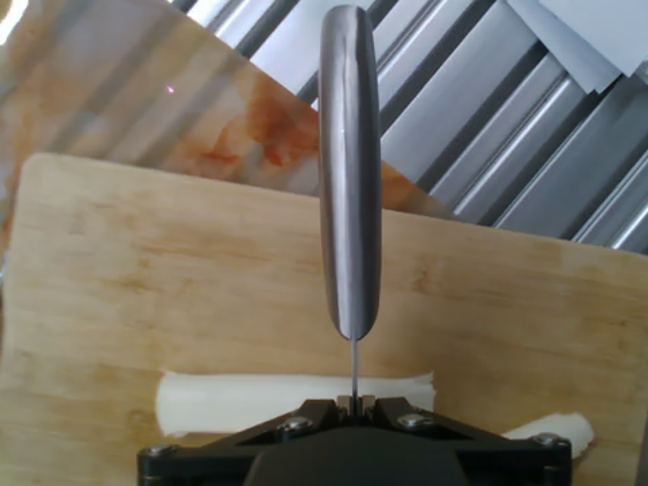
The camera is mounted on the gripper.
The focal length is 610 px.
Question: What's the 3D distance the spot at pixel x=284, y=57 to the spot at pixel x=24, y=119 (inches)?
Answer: 5 inches.

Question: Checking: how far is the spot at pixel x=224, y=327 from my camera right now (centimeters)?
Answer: 31 centimeters.

